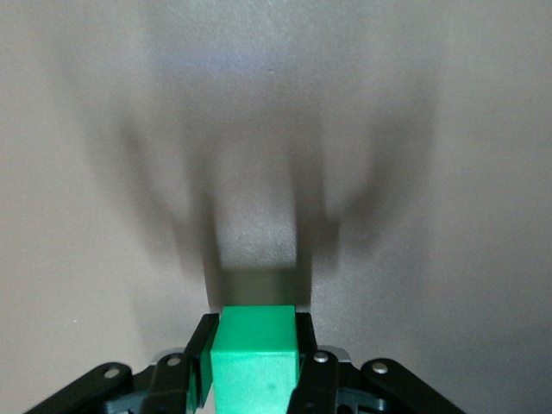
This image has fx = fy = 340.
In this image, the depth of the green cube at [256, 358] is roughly 4.9 in.
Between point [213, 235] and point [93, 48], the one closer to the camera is point [93, 48].
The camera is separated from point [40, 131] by 5.4 in.
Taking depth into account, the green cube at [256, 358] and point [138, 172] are 3.6 in apart.
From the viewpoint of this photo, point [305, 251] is 6.2 in away.
